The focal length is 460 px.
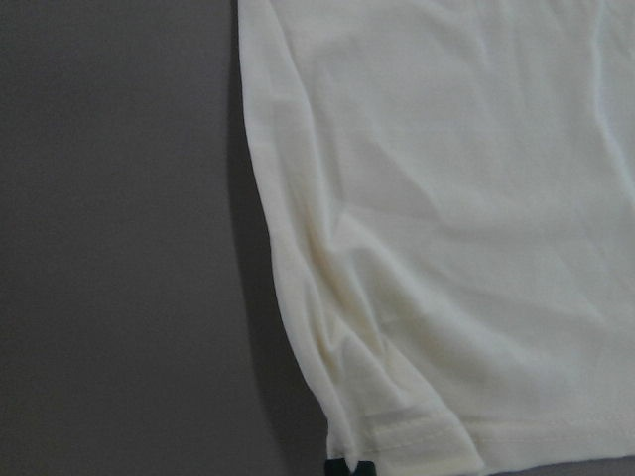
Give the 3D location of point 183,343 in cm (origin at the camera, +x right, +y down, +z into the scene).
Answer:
(-4.8, 3.7, 16.5)

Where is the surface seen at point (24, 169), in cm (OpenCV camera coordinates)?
(-10.0, -2.4, 15.6)

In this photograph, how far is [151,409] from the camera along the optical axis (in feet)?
0.536

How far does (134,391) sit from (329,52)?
0.143 meters

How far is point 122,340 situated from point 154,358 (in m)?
0.013

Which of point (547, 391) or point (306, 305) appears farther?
point (547, 391)

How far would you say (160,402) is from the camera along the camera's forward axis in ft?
0.538

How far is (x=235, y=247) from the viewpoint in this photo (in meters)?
0.169

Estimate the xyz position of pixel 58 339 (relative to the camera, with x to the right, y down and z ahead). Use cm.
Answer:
(-8.9, 3.4, 15.8)

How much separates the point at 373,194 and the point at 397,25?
6.5 cm

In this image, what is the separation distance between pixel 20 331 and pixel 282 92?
123 millimetres

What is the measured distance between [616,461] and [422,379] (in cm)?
10.3

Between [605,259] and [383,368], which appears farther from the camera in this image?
[605,259]

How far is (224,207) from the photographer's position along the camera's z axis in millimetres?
168

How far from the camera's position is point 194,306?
6.54 inches

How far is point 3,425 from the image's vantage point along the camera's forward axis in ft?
0.508

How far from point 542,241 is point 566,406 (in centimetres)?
7.0

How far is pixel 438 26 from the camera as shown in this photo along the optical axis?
177mm

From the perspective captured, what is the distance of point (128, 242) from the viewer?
162mm

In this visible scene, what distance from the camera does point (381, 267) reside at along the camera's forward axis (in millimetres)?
174

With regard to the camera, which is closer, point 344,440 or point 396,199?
point 344,440
